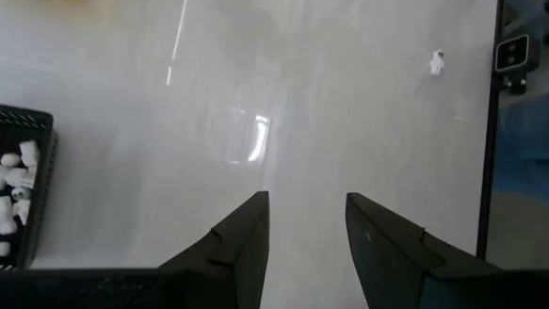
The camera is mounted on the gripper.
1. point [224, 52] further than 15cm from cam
Yes
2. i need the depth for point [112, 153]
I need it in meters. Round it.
Approx. 0.32m
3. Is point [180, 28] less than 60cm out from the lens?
Yes
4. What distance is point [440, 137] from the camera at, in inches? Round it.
Approx. 17in
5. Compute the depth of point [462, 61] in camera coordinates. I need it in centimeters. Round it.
Approx. 43cm
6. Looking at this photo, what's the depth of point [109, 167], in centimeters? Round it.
Approx. 32cm
